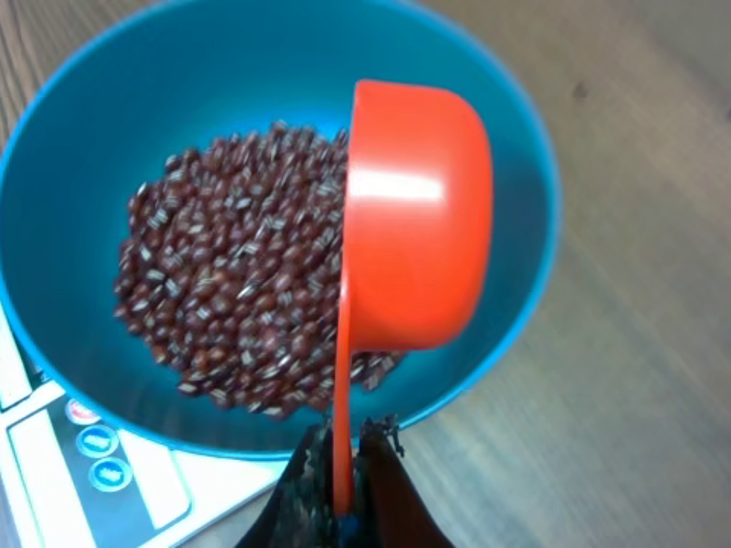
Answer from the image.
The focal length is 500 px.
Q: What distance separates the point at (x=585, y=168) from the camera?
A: about 11.2 in
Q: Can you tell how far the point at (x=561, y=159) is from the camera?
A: about 11.2 in
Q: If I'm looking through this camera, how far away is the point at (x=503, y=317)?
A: about 5.6 in
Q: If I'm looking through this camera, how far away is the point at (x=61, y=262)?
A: about 6.3 in
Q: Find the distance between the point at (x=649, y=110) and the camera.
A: about 12.0 in
